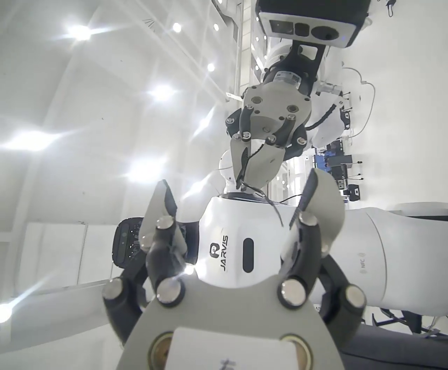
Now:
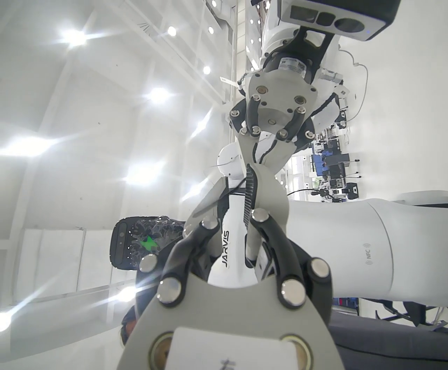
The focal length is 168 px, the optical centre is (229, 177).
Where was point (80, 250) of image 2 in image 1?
[82, 244]
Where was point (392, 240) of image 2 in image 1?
[386, 250]
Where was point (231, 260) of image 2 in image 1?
[229, 264]
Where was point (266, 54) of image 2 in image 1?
[267, 70]
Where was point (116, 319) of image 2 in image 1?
hidden
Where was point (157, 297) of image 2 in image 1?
on the gripper
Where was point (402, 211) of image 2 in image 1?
[398, 222]
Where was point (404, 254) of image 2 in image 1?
[398, 265]
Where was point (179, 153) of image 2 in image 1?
[182, 150]
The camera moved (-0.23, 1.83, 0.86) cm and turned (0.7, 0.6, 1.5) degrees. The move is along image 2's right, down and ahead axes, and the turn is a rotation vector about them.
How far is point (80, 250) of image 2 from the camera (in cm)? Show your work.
In image 1: (82, 244)
Lens distortion: too large to triangulate
Depth by eye ≈ 373.7 cm
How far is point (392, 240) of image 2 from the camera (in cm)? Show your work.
In image 1: (386, 250)
Lens distortion: too large to triangulate
Depth by eye ≈ 29.5 cm
